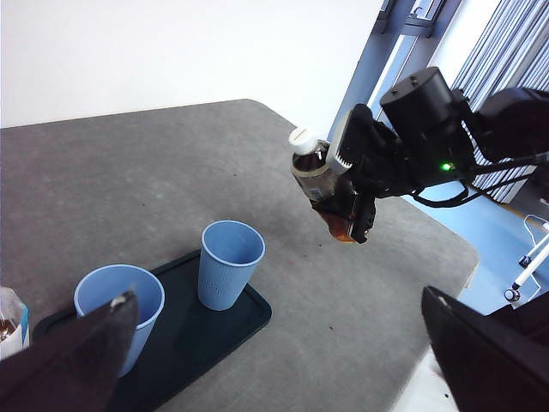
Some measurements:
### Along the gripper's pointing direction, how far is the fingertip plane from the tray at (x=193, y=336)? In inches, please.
Around 12.3 in to go.

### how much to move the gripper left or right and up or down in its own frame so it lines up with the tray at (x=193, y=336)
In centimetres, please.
Move the gripper 11.5 cm left and 26.7 cm down.

